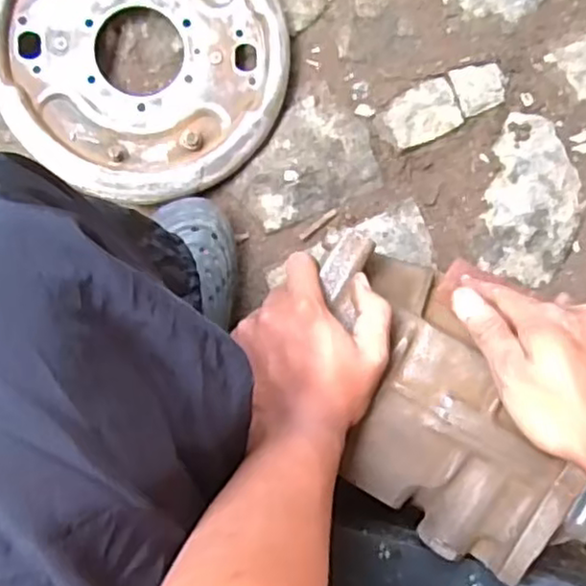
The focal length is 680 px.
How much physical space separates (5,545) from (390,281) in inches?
13.13

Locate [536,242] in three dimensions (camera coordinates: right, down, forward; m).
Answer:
(0.258, -0.054, 0.739)

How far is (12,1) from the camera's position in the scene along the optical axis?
0.655 meters

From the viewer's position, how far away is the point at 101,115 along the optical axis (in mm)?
681

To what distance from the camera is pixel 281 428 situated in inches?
16.59

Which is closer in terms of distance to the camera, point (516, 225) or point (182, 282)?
point (182, 282)

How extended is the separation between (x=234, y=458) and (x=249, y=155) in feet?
1.284

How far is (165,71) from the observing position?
2.361ft

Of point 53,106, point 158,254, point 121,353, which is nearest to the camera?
point 121,353

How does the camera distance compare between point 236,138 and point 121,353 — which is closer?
point 121,353

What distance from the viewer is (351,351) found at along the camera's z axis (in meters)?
0.438

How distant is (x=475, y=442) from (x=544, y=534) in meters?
0.074

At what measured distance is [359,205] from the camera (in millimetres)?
726

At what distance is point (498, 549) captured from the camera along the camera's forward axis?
0.473 metres

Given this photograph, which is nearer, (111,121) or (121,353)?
(121,353)

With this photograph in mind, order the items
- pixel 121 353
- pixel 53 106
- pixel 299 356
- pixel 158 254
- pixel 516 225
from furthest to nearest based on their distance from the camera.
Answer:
1. pixel 516 225
2. pixel 53 106
3. pixel 158 254
4. pixel 299 356
5. pixel 121 353

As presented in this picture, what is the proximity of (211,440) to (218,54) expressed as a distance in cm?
47.1

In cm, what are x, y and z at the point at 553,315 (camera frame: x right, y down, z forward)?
(15.6, 1.3, 41.8)

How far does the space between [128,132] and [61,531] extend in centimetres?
51.1

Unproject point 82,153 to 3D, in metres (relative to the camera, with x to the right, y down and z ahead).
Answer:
(-0.214, -0.142, 0.678)

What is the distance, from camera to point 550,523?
1.510 feet

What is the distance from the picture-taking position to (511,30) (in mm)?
747

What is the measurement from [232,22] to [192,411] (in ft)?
1.629
